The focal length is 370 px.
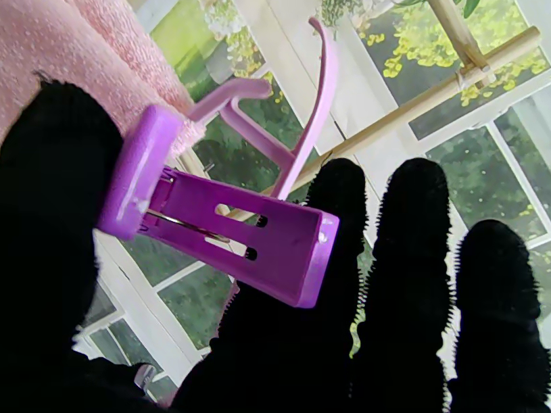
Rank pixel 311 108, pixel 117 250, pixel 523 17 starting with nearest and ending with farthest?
pixel 523 17, pixel 311 108, pixel 117 250

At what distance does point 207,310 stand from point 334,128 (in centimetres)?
46.5

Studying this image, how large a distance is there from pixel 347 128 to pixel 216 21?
0.865 feet

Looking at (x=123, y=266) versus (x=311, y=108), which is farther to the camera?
(x=123, y=266)

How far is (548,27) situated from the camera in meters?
0.447

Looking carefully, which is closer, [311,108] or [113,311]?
[311,108]

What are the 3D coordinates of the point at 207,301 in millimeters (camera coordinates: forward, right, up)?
(771, -145, -201)

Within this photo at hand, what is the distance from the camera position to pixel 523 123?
47.6 cm

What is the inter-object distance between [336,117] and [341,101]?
0.079 ft

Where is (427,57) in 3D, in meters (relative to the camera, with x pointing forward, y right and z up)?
(0.492, 0.197, 0.193)

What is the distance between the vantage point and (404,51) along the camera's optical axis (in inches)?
19.66

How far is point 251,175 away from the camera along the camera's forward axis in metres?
0.641

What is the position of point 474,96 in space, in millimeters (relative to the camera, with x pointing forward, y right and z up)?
(489, 256, 142)

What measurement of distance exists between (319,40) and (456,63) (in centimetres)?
18.4

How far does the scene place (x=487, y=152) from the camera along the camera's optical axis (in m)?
0.496

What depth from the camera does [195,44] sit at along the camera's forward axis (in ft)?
1.987

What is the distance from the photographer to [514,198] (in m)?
0.492

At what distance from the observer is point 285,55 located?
557 millimetres

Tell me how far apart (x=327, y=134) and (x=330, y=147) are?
0.021 meters

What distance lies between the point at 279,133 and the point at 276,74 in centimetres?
8.9

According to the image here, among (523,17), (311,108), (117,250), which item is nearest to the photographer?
(523,17)

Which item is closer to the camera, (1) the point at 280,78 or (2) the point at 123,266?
(1) the point at 280,78

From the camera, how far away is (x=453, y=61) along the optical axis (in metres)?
0.485
